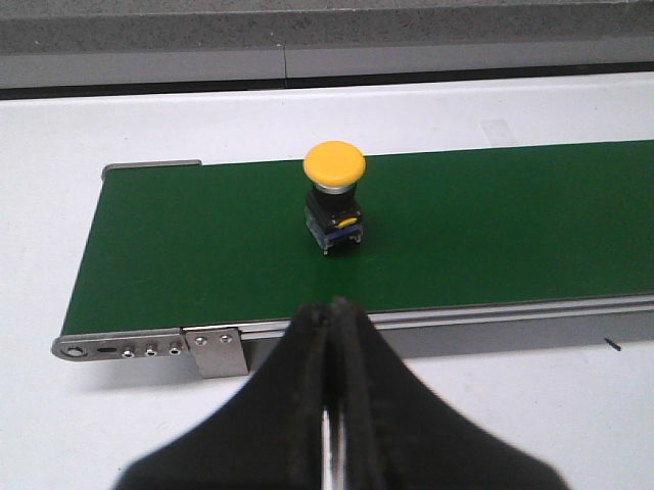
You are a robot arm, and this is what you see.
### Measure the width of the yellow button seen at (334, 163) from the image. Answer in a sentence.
The width across the yellow button seen at (334, 163) works out to 39 millimeters.

